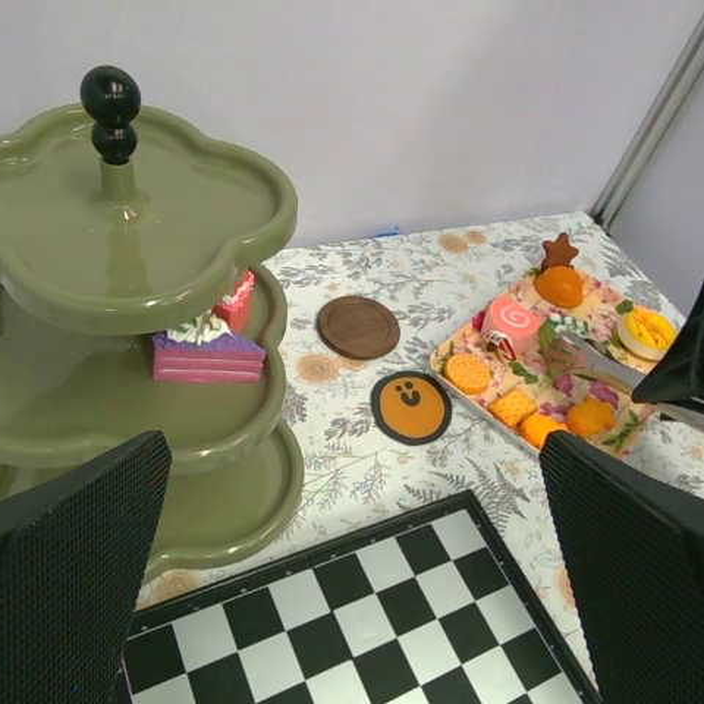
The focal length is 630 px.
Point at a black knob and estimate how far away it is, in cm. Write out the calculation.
Location: (110, 101)
Opposite edges: (110, 66), (110, 163)
Apparent size = 163 - 66 = 97 px
Physical size ~ 4.9 cm
Depth = focal length * physical size / apparent size = 630 * 4.9 / 97 = 31.8 cm
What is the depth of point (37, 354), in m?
0.413
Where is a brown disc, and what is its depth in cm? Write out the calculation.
Location: (357, 323)
Opposite edges: (319, 328), (399, 328)
Apparent size = 399 - 319 = 80 px
Physical size ~ 8.8 cm
Depth = focal length * physical size / apparent size = 630 * 8.8 / 80 = 69.3 cm
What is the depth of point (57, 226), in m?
0.341
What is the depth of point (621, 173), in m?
0.915
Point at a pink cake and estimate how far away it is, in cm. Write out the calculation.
Location: (223, 360)
Opposite edges: (154, 356), (264, 359)
Apparent size = sqrt((264 - 154)**2 + (359 - 356)**2) = 110 px
Physical size ~ 7.1 cm
Depth = focal length * physical size / apparent size = 630 * 7.1 / 110 = 40.7 cm
